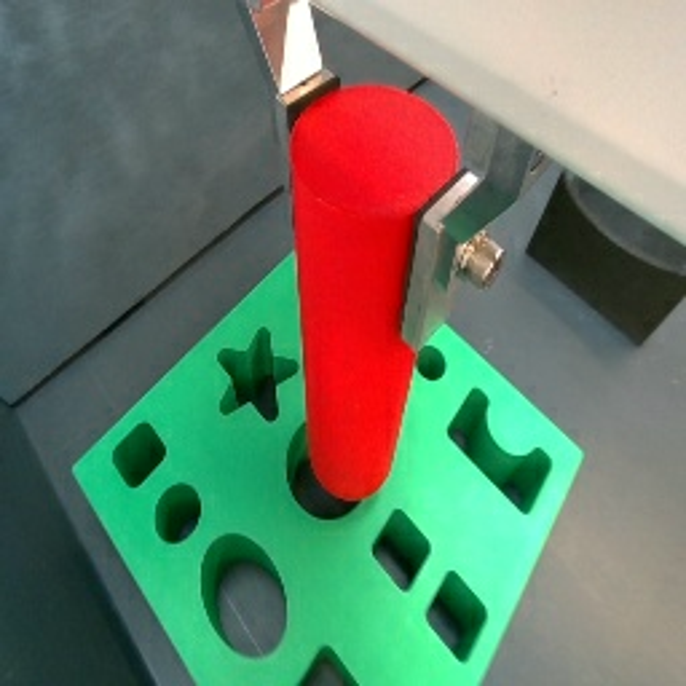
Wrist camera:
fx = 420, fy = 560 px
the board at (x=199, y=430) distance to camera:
26.6 centimeters
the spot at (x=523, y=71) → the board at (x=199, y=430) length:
24.0 centimeters
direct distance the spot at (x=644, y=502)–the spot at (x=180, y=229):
41.2 centimeters
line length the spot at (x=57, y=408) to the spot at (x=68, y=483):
5.0 centimeters
